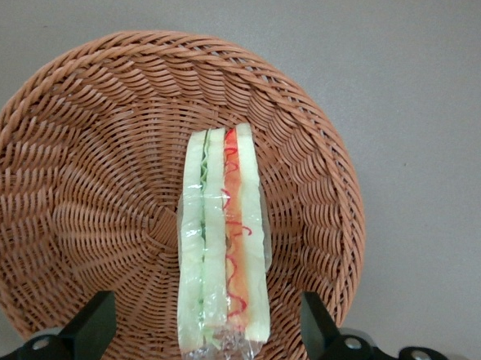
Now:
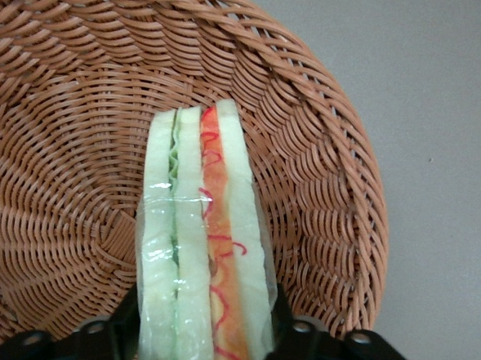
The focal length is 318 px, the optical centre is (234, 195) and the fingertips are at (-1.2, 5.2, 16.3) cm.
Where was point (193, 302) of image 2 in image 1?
[214, 263]
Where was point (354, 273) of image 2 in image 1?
[340, 250]
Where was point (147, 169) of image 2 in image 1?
[185, 174]
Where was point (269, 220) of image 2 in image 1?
[278, 213]
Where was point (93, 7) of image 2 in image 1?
[150, 63]
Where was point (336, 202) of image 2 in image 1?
[327, 197]
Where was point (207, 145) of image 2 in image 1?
[228, 158]
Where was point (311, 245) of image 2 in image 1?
[310, 232]
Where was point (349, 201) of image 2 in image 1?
[335, 197]
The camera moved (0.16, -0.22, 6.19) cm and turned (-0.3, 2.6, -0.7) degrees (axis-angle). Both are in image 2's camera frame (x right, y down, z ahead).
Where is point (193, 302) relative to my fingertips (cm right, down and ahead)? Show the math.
In image 1: (214, 263)
Lens distortion: small
Without the rotation = (214, 263) rotated by (0.3, -2.6, 0.7) degrees = (199, 261)
Shift in y = 261 - 302 = -41 px
Pixels from centre = 261 - 195 = 66 px
Depth = (focal length * move down - pixels from centre * move ahead) / shift = (318 * (-0.22) - 66 * 6.19) / (-41) = (-69.96 - 408.54) / (-41) = -478.5 / (-41) = 11.7 cm
Right of the camera = (x - centre x) * depth / focal length = (193 - 234) * 11.7 / 318 = -1.5 cm
Down from the camera = (y - centre y) * depth / focal length = (302 - 195) * 11.7 / 318 = 3.9 cm
Offset = (right, down, depth) - fingertips = (-1.5, 3.9, 11.7) - (-1.2, 5.2, 16.3) = (-0.3, -1.3, -4.6) cm
Between the fingers? no
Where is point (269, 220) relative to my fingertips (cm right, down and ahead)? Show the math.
In image 1: (278, 213)
Lens distortion: small
Without the rotation = (278, 213) rotated by (0.3, -2.6, 0.7) degrees = (263, 212)
Shift in y = 212 - 220 = -8 px, too small to triangulate
Estimated depth ≈ 20.5 cm
Right of the camera = (x - centre x) * depth / focal length = (269 - 234) * 20.5 / 318 = 2.3 cm
Down from the camera = (y - centre y) * depth / focal length = (220 - 195) * 20.5 / 318 = 1.6 cm
Offset = (right, down, depth) - fingertips = (2.3, 1.6, 20.5) - (-1.2, 5.2, 16.3) = (3.5, -3.6, 4.2) cm
Between the fingers? no
